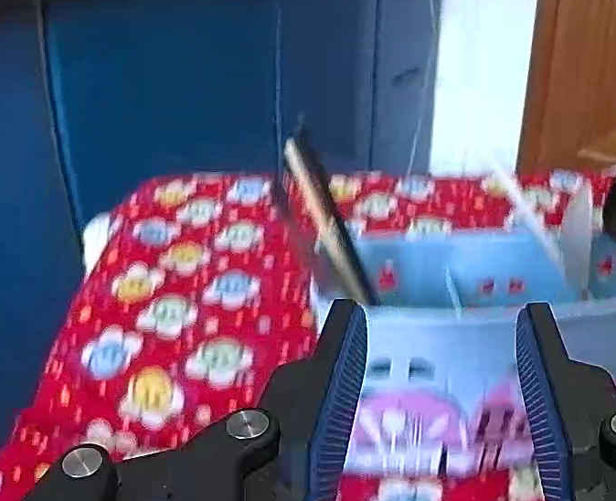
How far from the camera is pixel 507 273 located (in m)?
0.283

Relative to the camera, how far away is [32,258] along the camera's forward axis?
2.311 feet

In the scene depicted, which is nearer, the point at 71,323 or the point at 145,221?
the point at 71,323

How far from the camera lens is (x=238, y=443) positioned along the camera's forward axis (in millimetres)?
80

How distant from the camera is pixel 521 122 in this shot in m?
1.545

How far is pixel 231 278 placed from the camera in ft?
1.400

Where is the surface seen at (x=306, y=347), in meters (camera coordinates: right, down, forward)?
(-0.002, 0.062, 0.362)

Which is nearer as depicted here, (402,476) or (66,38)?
(402,476)

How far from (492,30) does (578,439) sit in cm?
162.8

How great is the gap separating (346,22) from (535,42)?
61.0 cm

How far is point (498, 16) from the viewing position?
1450 millimetres

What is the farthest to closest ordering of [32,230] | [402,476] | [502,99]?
[502,99] > [32,230] > [402,476]

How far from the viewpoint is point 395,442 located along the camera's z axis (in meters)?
0.265

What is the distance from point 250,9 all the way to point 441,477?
32.58 inches

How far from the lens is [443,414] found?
0.250 m

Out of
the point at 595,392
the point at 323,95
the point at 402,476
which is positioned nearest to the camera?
the point at 595,392

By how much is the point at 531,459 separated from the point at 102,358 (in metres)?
0.264

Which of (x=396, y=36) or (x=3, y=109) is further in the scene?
(x=396, y=36)

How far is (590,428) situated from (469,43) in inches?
65.03

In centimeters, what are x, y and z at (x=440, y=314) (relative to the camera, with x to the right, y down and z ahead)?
(5.3, 2.7, 22.5)

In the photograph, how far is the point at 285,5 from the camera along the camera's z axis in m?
0.968

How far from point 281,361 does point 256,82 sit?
0.733 metres

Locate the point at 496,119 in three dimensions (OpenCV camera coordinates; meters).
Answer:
(0.567, -0.395, 1.609)
